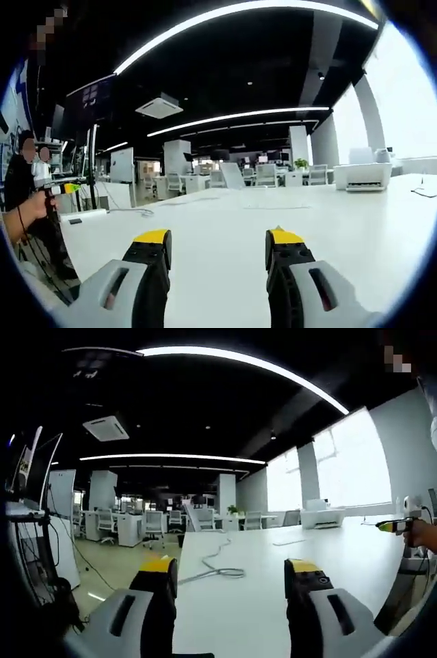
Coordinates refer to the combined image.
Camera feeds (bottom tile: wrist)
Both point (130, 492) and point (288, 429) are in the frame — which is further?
point (130, 492)

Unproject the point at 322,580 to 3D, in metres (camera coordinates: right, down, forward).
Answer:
(0.058, 0.053, 0.062)

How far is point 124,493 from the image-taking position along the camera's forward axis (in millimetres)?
4500

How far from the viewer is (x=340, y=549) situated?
425 millimetres

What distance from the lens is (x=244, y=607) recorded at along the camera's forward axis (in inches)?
7.69

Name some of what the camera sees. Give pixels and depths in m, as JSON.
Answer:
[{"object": "long white counter", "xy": [273, 603], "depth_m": 0.197}]

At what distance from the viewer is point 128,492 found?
4.601 metres

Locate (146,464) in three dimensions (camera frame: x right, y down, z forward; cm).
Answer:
(-307.0, -108.7, 465.5)

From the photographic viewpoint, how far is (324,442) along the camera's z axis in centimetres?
255.1

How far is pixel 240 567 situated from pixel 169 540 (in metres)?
3.932

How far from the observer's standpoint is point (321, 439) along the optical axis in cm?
264.2

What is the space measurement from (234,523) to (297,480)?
202.2cm

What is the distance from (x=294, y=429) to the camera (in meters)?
2.864

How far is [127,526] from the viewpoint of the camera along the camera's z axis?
2608mm

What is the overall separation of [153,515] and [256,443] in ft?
10.497

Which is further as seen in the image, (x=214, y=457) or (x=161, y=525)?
(x=214, y=457)

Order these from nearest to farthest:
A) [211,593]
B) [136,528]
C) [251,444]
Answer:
[211,593] → [136,528] → [251,444]

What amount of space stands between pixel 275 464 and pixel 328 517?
12.277ft
